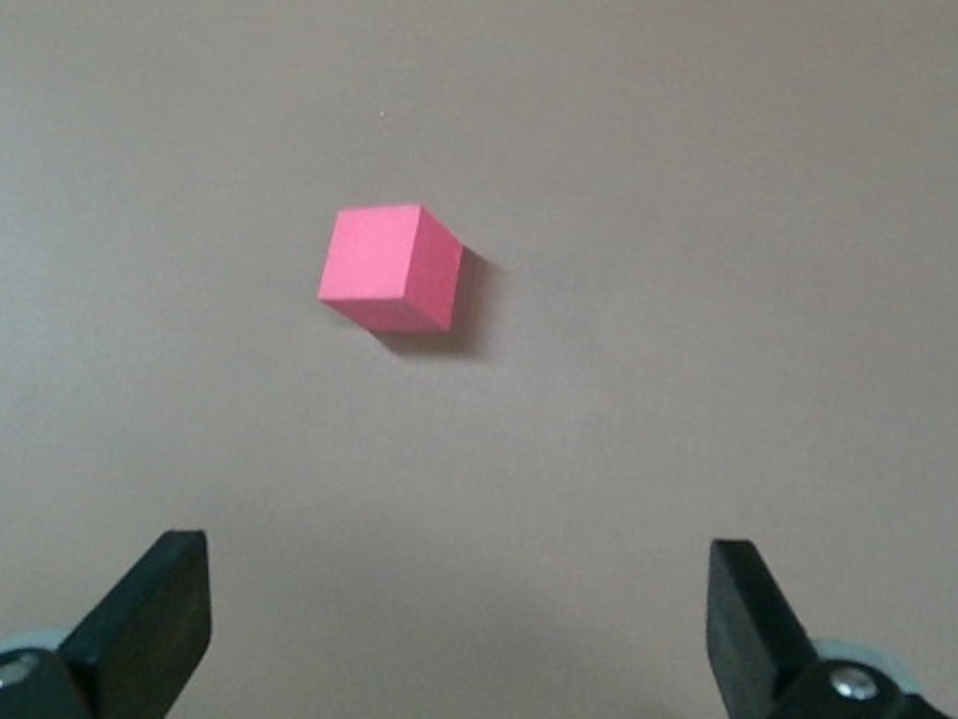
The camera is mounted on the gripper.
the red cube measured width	81 millimetres
